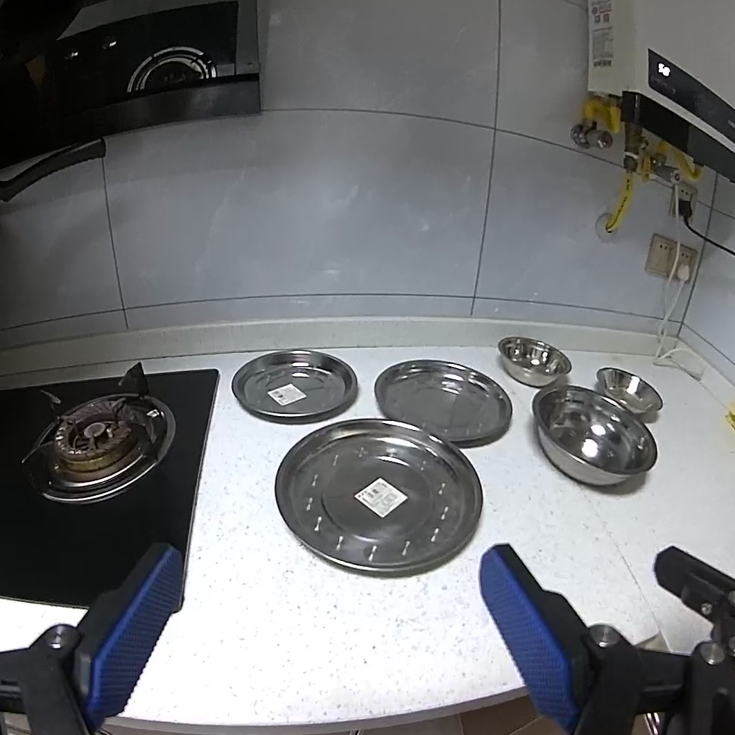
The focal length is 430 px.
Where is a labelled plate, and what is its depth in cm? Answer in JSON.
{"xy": [378, 496], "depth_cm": 41.7}
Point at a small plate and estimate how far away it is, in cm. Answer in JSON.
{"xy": [293, 387], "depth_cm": 57.8}
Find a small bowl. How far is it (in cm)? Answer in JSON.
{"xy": [532, 362], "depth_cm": 62.6}
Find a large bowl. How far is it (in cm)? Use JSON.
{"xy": [593, 440], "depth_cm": 48.8}
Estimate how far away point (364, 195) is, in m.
0.540
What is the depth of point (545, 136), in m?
0.482
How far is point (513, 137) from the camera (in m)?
0.486
